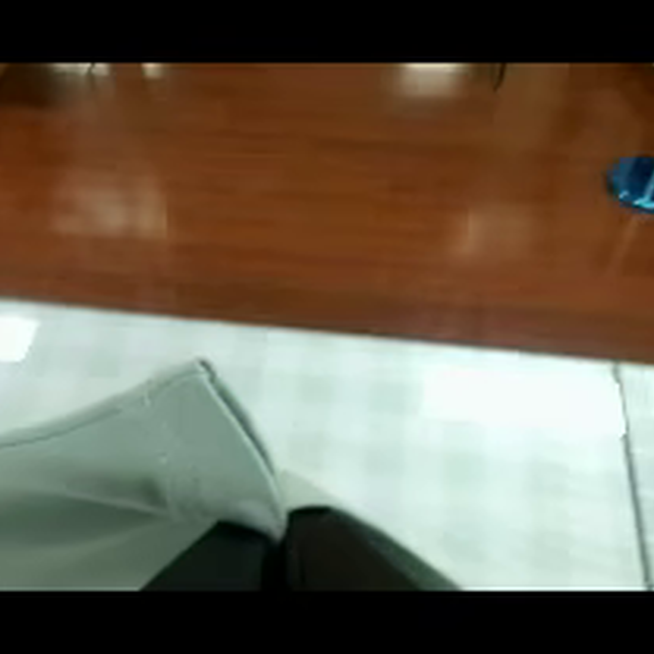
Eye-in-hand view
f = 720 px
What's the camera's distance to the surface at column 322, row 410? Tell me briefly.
Approximately 766 millimetres.
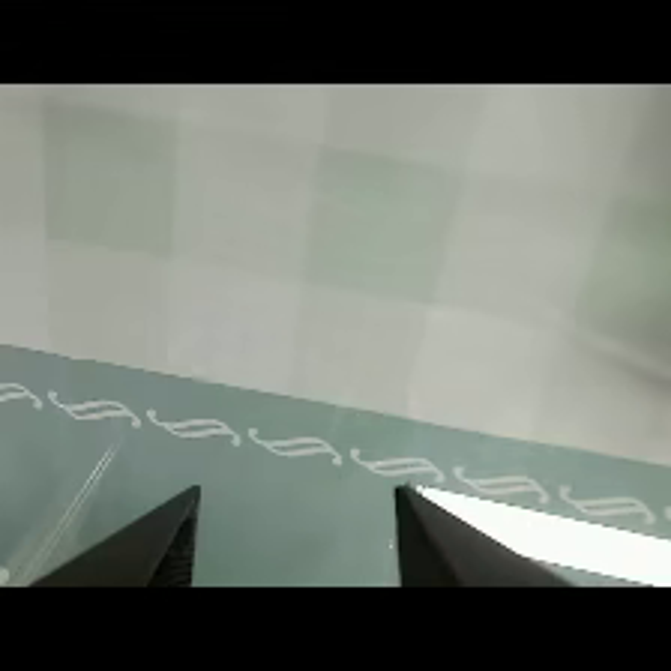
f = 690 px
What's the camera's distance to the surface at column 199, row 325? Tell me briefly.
Approximately 234 millimetres.
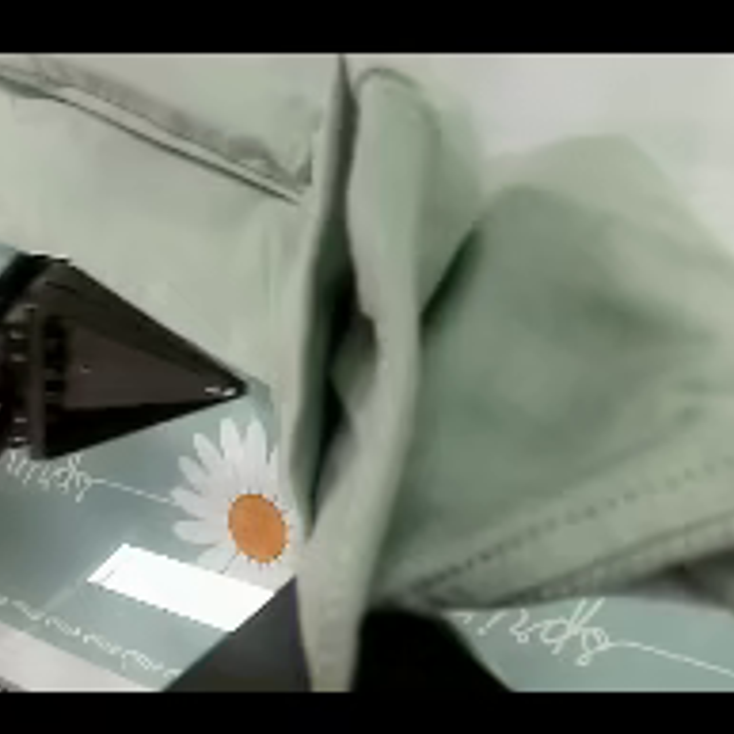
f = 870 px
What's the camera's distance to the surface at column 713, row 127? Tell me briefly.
Approximately 337 millimetres.
